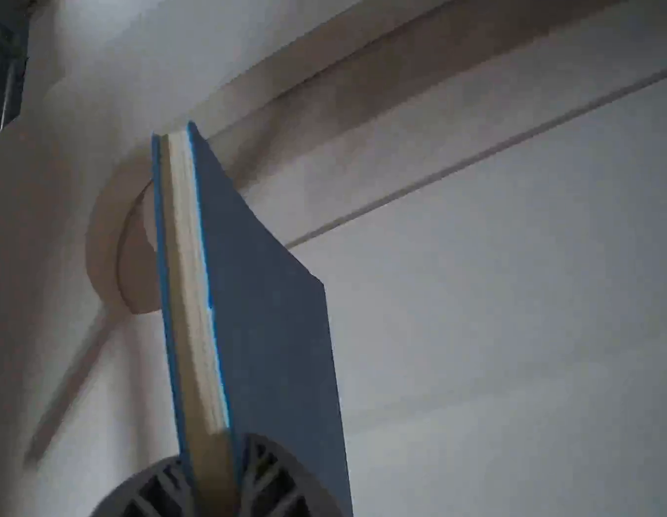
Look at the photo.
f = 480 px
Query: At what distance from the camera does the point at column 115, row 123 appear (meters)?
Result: 1.98
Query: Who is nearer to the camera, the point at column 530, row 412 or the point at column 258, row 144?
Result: point at column 530, row 412
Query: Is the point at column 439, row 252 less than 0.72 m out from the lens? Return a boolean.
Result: False
